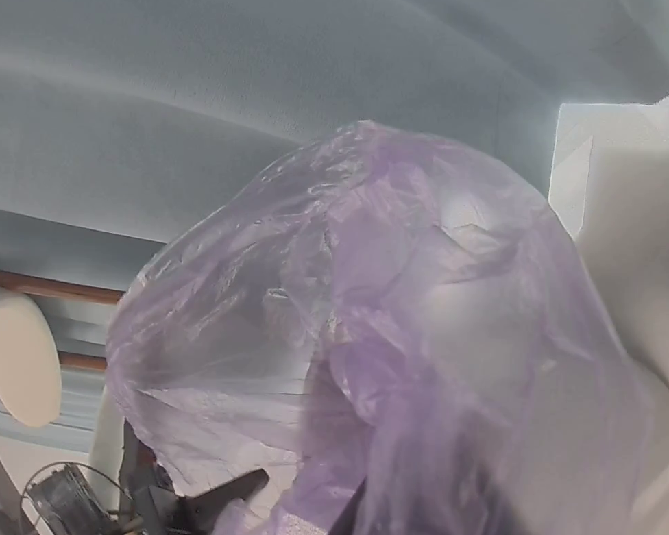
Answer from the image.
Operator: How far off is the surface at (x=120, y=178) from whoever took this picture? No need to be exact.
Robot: Maybe 34 centimetres.
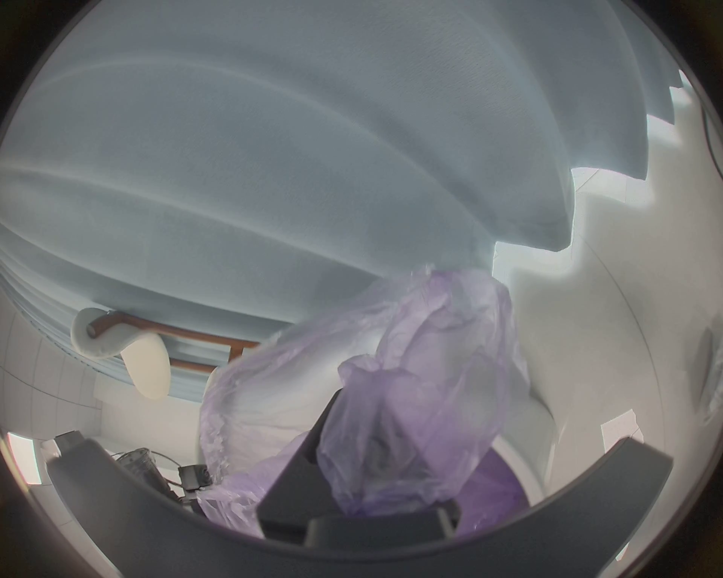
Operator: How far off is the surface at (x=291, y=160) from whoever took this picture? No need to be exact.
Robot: Maybe 13 centimetres.
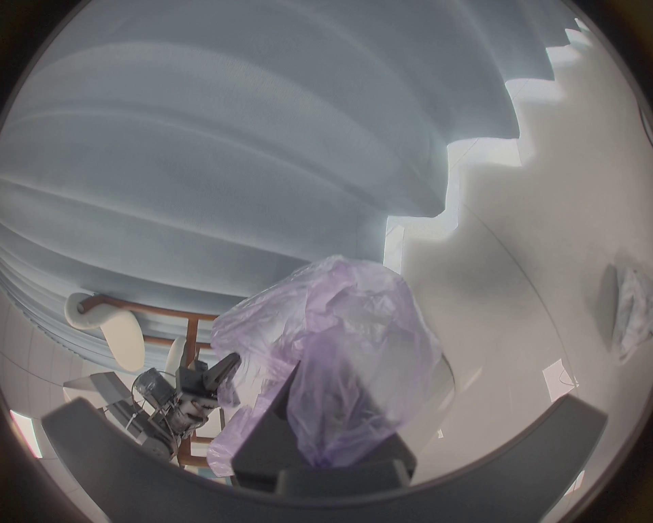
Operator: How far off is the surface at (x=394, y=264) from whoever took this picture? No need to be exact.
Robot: Maybe 38 centimetres.
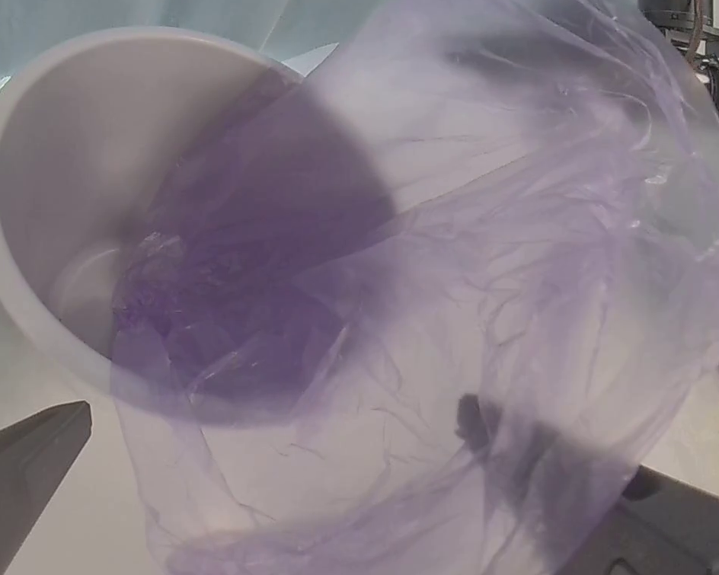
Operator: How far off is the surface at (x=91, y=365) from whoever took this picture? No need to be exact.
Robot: Maybe 11 centimetres.
